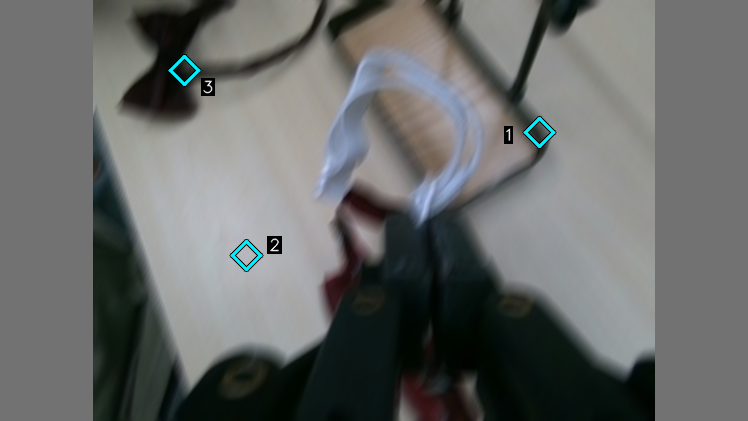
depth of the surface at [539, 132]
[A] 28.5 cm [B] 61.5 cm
A
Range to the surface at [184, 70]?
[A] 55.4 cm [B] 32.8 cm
B
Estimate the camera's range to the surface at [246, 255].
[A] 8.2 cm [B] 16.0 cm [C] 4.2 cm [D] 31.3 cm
D
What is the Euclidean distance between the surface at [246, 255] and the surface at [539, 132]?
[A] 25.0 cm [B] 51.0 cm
A
